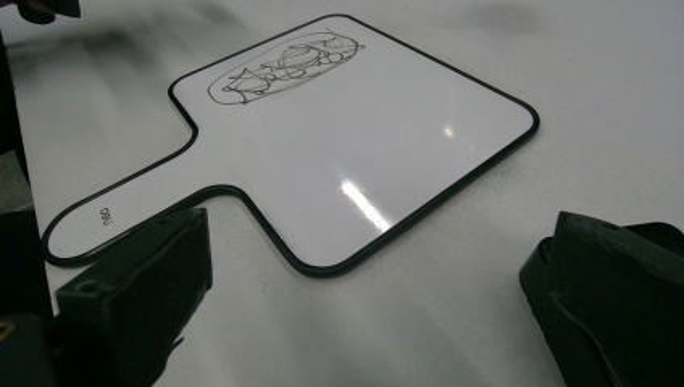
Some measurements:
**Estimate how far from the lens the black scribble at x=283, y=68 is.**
about 25.5 centimetres

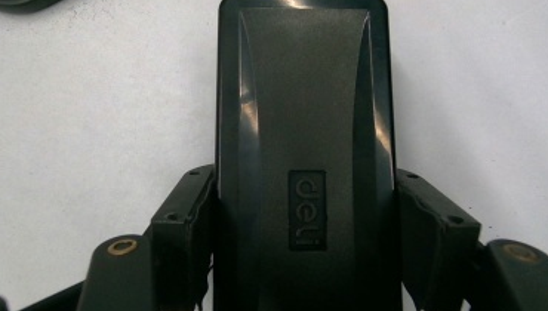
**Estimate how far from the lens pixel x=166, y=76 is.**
about 11.4 centimetres

